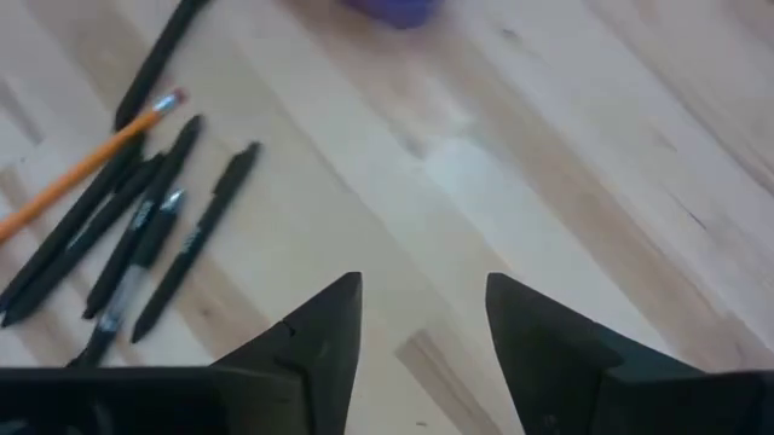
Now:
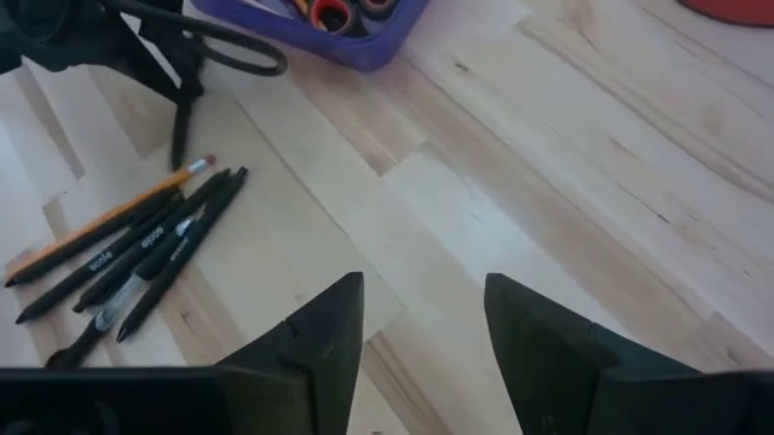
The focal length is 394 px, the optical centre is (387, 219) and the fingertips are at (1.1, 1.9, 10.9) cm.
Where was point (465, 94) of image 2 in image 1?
[509, 66]
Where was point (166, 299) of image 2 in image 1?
[180, 295]
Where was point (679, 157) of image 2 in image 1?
[721, 159]
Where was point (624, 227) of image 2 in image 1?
[659, 227]
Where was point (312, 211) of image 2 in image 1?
[339, 195]
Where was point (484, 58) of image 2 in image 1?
[536, 26]
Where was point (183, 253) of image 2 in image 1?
[195, 243]
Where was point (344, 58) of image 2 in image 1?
[373, 11]
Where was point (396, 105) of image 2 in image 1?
[433, 74]
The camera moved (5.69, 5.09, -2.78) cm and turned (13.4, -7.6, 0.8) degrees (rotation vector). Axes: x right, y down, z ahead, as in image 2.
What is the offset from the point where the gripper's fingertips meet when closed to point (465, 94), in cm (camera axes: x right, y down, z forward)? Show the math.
In image 1: (509, 66)
Lens distortion: small
Corrected for the turn = (509, 66) rotated by (-13.4, 7.6, -0.8) degrees = (558, 158)
Parallax in x = 558 − 465 = 93 px
Pixels from centre = 558 − 387 = 171 px
Depth = (focal length × move right − pixels from centre × move ahead) ÷ parallax = (394 × 5.69 − 171 × (-2.78)) ÷ 93 = (2241.86 − (-475.38)) ÷ 93 = 2717.24 ÷ 93 = 29.2 cm
Right of the camera = (x − centre x) × depth ÷ focal length = (465 − 387) × 29.2 ÷ 394 = 5.8 cm
Down from the camera = (y − centre y) × depth ÷ focal length = (94 − 219) × 29.2 ÷ 394 = -9.3 cm
Offset = (right, down, depth) − fingertips = (5.8, -9.3, 29.2) − (1.1, 1.9, 10.9) = (4.7, -11.2, 18.3) cm
If I closed now, would that point be between the fingertips? no
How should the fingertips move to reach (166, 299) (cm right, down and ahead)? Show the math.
In image 1: (180, 295)
Lens distortion: small
Corrected for the turn = (180, 295) rotated by (-13.4, 7.6, -0.8) degrees = (232, 392)
Parallax in y = 392 − 299 = 93 px
Pixels from centre = 392 − 219 = 173 px
Depth = (focal length × move down − pixels from centre × move ahead) ÷ parallax = (394 × 5.09 − 173 × (-2.78)) ÷ 93 = (2005.46 − (-480.94)) ÷ 93 = 2486.4 ÷ 93 = 26.7 cm
Right of the camera ≈ -15.1 cm
Down from the camera ≈ 5.4 cm
Offset = (right, down, depth) − fingertips = (-15.1, 5.4, 26.7) − (1.1, 1.9, 10.9) = (-16.2, 3.5, 15.8) cm
If I closed now, would that point be between the fingertips? no
